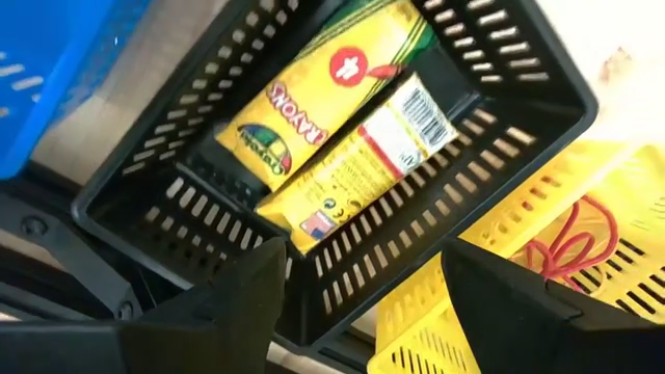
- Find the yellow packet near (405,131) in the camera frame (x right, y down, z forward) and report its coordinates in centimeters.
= [2.8, -2.4, 13.6]
